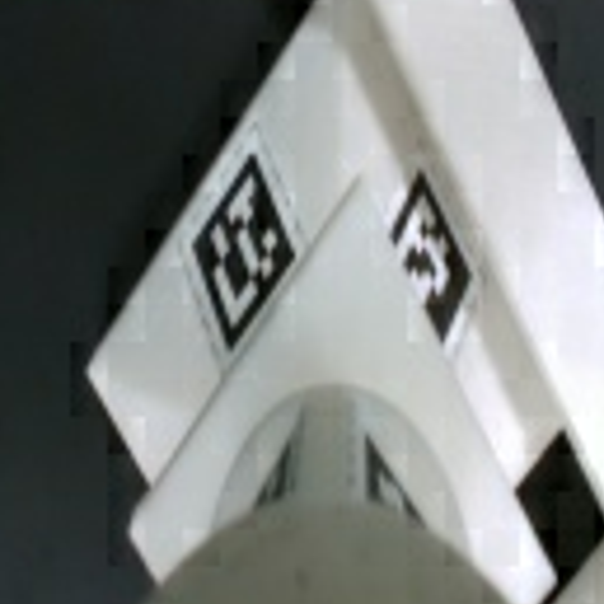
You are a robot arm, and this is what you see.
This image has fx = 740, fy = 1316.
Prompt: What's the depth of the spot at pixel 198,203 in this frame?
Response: Seen from the camera, the spot at pixel 198,203 lies at a depth of 0.178 m.

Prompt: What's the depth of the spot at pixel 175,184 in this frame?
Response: Seen from the camera, the spot at pixel 175,184 lies at a depth of 0.188 m.

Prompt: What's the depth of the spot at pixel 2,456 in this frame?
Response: Seen from the camera, the spot at pixel 2,456 lies at a depth of 0.196 m.

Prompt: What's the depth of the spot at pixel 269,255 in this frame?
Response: Seen from the camera, the spot at pixel 269,255 lies at a depth of 0.170 m.

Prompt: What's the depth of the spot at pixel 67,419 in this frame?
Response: Seen from the camera, the spot at pixel 67,419 lies at a depth of 0.195 m.

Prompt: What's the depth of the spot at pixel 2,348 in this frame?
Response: Seen from the camera, the spot at pixel 2,348 lies at a depth of 0.192 m.

